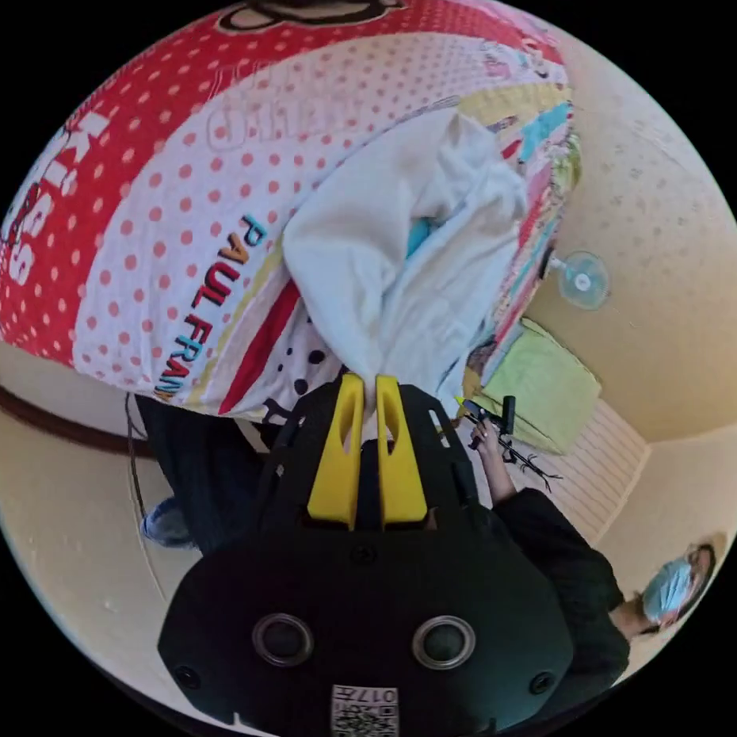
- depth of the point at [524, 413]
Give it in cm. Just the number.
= 170.7
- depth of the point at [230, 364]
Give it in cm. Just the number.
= 17.6
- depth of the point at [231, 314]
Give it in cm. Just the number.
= 15.2
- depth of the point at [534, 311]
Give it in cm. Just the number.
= 165.6
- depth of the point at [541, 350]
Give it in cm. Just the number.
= 171.2
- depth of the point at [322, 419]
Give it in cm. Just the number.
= 9.0
